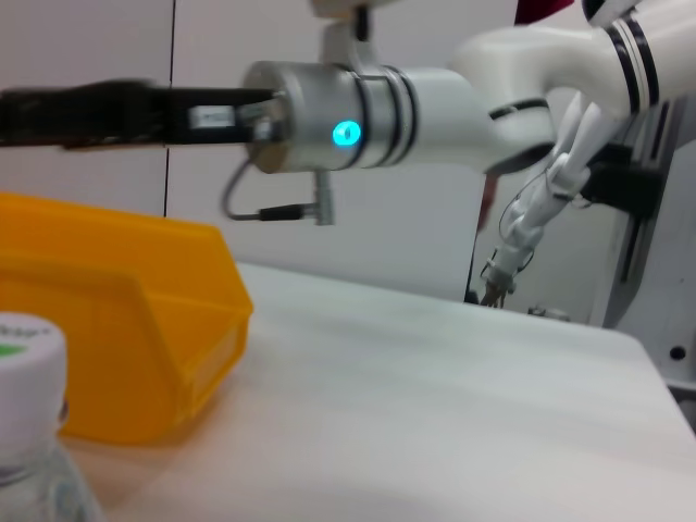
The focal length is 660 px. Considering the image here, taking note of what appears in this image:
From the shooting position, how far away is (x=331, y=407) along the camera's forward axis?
509mm

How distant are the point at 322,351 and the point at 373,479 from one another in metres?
0.192

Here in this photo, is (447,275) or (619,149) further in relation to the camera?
(619,149)

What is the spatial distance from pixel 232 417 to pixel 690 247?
5.734 ft

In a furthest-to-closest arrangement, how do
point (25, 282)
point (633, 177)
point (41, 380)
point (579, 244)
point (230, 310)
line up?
point (579, 244) > point (633, 177) > point (230, 310) > point (25, 282) > point (41, 380)

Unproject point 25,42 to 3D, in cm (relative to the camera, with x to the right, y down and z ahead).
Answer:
(-38.5, -27.1, 81.7)

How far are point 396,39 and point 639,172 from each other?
1.331 m

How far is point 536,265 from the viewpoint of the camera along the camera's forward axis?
2.455 m

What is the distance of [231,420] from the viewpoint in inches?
18.65

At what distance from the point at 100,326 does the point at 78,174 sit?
52.7cm

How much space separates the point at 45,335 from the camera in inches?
5.74

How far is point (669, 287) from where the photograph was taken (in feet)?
6.248

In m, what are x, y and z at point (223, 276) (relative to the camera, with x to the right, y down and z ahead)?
(-0.091, 0.010, 0.515)

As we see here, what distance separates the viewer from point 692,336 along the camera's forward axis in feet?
6.278

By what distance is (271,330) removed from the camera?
643mm

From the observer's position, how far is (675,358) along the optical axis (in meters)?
1.938

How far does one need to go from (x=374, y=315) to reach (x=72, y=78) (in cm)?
47.6

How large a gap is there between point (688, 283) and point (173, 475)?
1.837 meters

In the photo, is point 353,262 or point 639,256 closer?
point 353,262

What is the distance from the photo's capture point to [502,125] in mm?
423

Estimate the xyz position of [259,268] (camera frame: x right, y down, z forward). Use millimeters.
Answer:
(-102, 5, 830)

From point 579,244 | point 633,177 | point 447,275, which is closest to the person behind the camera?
point 447,275

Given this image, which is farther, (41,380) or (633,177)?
(633,177)
